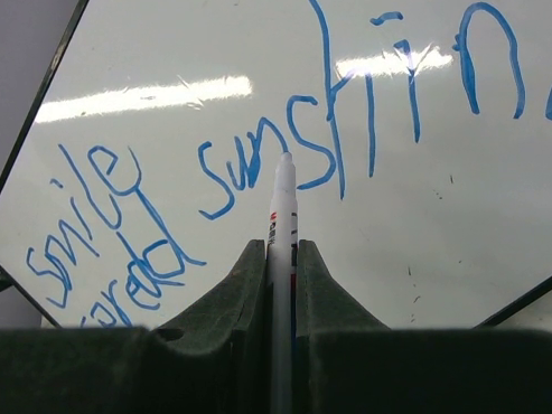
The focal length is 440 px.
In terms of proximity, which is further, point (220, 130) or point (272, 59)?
point (220, 130)

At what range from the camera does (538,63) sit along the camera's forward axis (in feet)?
0.599

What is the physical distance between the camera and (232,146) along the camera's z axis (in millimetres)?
256

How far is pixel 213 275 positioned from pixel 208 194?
0.057m

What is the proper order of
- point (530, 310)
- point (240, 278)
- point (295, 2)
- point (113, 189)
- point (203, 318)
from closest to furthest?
point (203, 318) → point (240, 278) → point (295, 2) → point (530, 310) → point (113, 189)

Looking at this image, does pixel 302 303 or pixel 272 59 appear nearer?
pixel 302 303

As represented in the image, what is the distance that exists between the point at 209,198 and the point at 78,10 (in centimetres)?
13.8

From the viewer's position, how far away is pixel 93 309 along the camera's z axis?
35.4 cm

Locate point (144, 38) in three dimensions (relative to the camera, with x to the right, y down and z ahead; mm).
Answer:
(-76, -97, 255)

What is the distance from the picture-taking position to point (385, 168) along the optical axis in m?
0.225

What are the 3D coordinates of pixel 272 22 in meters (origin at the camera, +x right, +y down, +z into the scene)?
(-0.002, -0.095, 0.223)

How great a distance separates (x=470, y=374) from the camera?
32mm

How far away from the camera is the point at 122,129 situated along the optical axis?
28.3 centimetres

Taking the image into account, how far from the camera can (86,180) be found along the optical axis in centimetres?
31.1

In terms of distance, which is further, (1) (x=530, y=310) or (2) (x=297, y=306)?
(1) (x=530, y=310)

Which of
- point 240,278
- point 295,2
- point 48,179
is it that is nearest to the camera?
point 240,278

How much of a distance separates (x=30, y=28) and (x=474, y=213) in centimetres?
77.3

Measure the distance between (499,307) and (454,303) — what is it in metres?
0.023

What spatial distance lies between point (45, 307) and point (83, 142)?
161 millimetres

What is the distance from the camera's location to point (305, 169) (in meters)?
0.243

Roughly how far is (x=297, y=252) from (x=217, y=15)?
0.161m

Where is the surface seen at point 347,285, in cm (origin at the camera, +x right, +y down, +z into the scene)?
(4.2, 4.6, 25.7)

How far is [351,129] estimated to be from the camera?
0.225m
